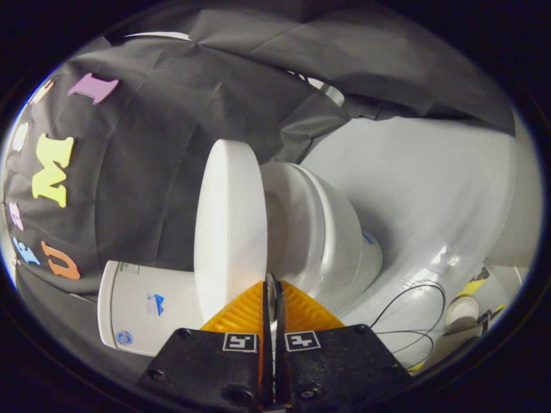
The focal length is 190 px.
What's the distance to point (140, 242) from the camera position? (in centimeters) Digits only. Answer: 81.1
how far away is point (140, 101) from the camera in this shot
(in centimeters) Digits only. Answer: 52.0
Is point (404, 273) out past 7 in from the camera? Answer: yes
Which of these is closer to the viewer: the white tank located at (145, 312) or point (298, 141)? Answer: white tank located at (145, 312)
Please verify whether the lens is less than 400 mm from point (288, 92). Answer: no
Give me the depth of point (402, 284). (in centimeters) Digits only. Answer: 37.0
